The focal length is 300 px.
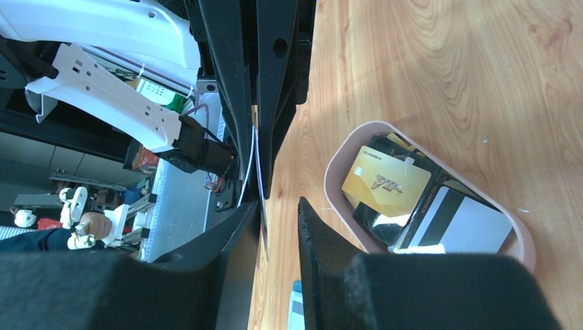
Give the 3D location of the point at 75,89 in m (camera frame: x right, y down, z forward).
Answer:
(-0.254, -0.089, 0.350)

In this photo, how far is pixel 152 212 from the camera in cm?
92.0

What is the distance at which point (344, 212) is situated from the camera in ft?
1.013

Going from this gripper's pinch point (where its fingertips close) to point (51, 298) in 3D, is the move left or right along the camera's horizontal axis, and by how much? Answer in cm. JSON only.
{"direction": "left", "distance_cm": 1.9}

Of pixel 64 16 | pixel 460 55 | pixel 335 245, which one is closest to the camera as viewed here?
pixel 335 245

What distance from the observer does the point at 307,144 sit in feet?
1.447

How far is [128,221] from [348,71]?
1.027 m

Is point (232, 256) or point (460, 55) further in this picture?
point (460, 55)

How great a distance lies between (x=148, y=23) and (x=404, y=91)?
268mm

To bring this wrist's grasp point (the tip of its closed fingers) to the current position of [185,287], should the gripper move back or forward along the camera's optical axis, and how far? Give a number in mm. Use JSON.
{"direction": "back", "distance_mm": 99}

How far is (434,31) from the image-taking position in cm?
32.4

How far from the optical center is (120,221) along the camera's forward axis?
109.0 centimetres

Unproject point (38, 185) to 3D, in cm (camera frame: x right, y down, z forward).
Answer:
(-336.0, 30.4, 392.6)

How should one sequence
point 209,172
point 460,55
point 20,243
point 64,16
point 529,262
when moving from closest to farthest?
point 529,262 < point 64,16 < point 460,55 < point 209,172 < point 20,243

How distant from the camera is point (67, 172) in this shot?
13.245 feet

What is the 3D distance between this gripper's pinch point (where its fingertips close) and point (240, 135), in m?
0.041

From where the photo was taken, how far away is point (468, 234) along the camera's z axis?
8.81 inches

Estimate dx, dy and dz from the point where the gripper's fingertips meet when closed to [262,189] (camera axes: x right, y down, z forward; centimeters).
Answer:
(-0.9, -0.5, 1.5)

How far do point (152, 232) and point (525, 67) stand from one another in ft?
3.018

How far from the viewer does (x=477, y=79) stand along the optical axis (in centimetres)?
27.3

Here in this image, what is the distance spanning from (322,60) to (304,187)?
8.19 inches

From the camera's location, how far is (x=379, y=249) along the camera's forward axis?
27.0cm

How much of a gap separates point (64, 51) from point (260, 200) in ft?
1.093

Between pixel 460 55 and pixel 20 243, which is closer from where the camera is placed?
pixel 460 55

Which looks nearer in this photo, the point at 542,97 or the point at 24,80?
the point at 542,97

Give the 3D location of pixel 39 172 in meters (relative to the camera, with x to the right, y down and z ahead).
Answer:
(-3.368, 0.129, 3.957)

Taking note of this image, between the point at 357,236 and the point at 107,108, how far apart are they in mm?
356
